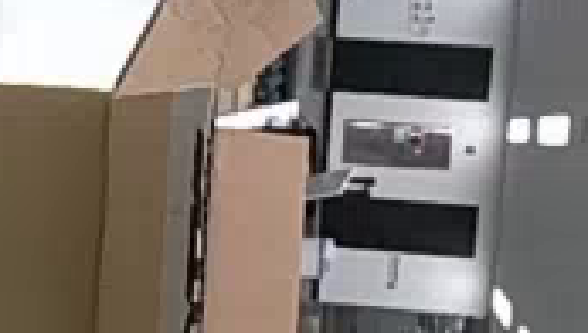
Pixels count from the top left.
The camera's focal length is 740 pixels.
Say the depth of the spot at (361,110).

Its depth is about 10.75 m.

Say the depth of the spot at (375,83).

Its depth is about 10.68 m.

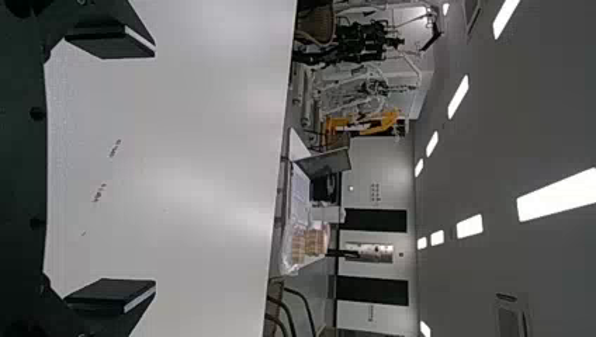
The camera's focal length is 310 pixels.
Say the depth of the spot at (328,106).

Its depth is about 5.86 m.

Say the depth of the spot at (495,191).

Its depth is about 4.15 m.

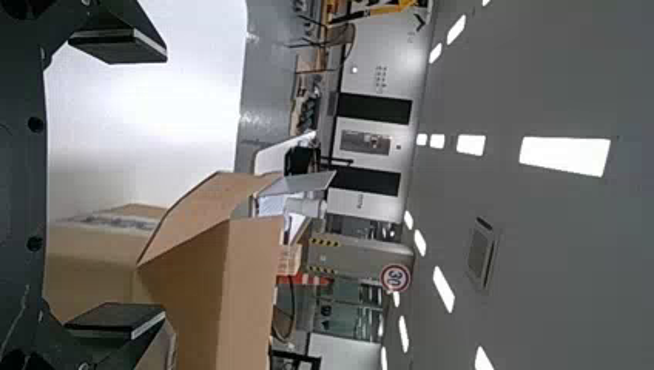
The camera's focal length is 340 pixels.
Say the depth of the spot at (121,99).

Its depth is about 0.35 m.

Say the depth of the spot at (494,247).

Its depth is about 3.91 m.

